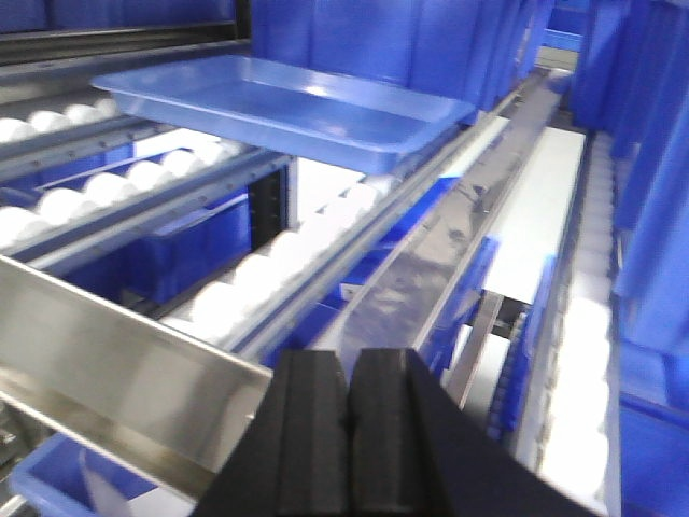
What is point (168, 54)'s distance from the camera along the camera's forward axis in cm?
71.0

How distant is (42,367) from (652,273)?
308mm

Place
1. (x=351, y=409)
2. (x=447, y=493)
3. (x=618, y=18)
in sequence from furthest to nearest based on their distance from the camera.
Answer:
(x=618, y=18), (x=351, y=409), (x=447, y=493)

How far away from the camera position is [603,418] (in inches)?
10.05

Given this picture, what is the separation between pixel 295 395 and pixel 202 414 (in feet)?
0.482

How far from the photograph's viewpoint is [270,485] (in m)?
0.071

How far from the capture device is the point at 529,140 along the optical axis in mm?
522

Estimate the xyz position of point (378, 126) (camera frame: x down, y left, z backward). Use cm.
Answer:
(-13.0, -4.0, -60.1)

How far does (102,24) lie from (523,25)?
0.582 m

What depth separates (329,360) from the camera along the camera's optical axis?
10.5 centimetres

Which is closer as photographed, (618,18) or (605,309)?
(605,309)

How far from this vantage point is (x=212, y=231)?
104.5 centimetres

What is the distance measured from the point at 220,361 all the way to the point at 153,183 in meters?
0.242

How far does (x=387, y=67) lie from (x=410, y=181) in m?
0.212

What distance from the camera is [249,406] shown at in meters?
0.217

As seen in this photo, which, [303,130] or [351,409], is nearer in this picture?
[351,409]

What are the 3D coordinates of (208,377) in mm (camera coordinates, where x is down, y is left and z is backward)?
(57, 56, -221)

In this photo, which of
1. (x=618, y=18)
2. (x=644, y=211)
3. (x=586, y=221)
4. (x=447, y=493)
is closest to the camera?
(x=447, y=493)

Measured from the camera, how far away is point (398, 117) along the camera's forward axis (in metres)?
0.631

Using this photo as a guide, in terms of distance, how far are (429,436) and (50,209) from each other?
351 millimetres

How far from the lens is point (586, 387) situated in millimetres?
274

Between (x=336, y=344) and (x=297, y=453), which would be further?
(x=336, y=344)

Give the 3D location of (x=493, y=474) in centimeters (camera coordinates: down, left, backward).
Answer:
(3.1, -2.0, -7.0)
